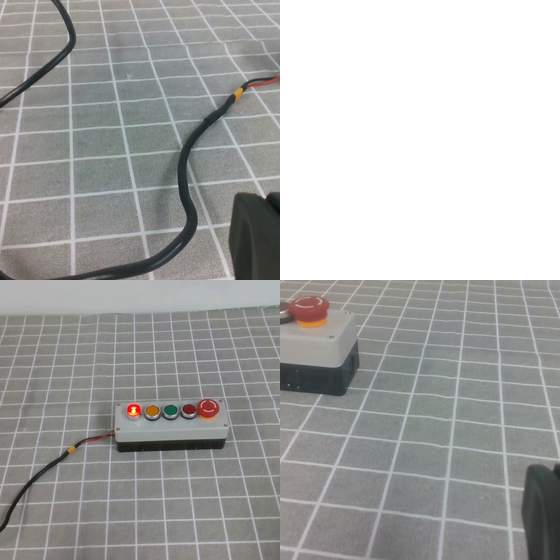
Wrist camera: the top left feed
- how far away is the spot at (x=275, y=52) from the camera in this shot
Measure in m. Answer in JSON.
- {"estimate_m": 0.422}
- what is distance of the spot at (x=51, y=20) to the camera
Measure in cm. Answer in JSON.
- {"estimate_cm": 49.2}
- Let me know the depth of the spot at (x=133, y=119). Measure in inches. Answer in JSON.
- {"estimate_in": 13.2}
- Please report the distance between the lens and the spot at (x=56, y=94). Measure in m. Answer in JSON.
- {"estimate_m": 0.367}
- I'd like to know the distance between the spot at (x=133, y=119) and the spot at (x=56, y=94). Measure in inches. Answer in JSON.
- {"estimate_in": 3.6}
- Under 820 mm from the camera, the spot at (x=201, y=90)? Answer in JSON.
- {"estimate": true}
